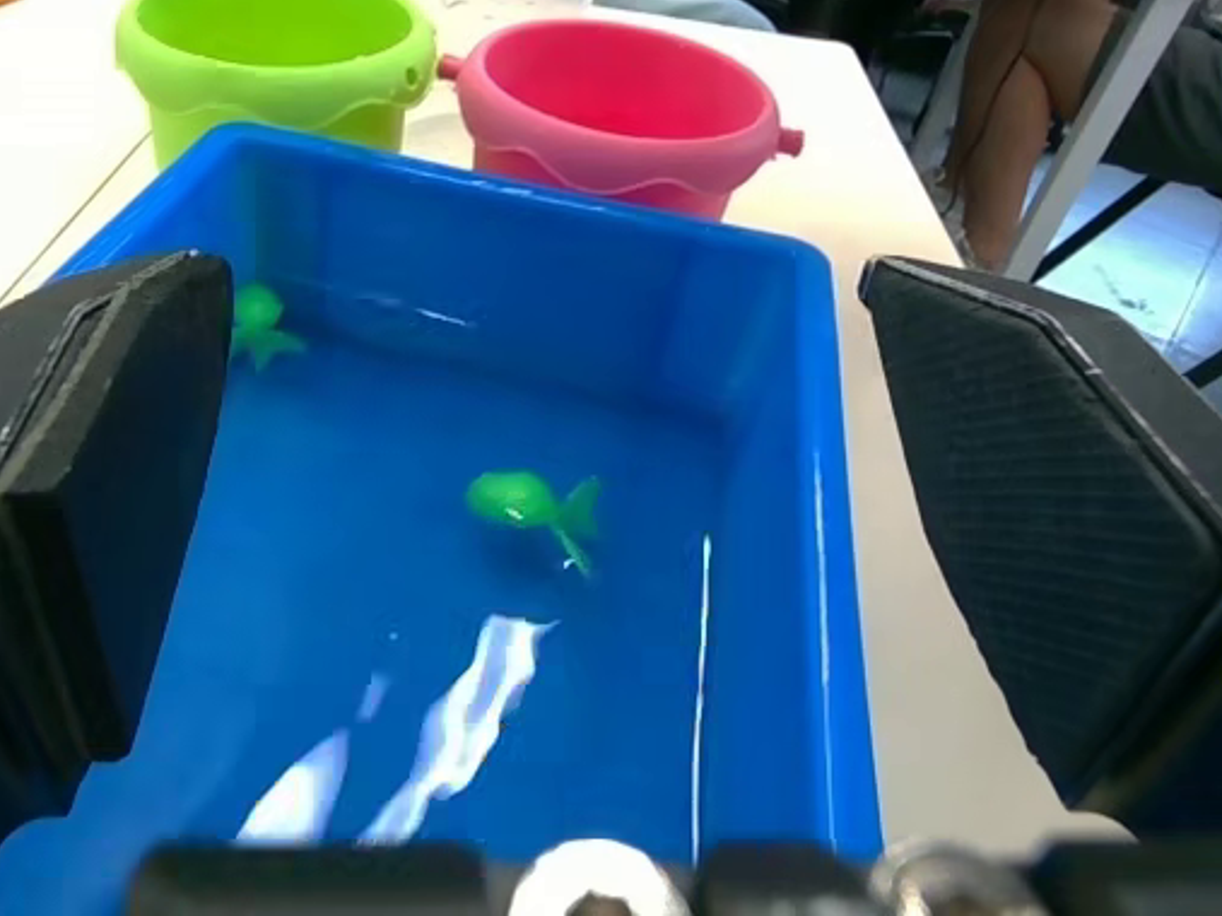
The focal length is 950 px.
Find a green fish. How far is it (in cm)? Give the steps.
Pixel: (517, 495)
Endpoints: (476, 514), (594, 527)
Apparent span = sqrt((594 - 476)**2 + (527 - 514)**2) = 119 px
True span ~ 3.2 cm
Distance from the camera = focal length * true span / apparent span = 950 * 3.2 / 119 = 25.5 cm
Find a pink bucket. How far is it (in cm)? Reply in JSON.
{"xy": [627, 114], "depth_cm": 38.8}
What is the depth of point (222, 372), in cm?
9.7
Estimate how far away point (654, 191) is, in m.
0.29
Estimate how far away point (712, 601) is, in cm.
24.0
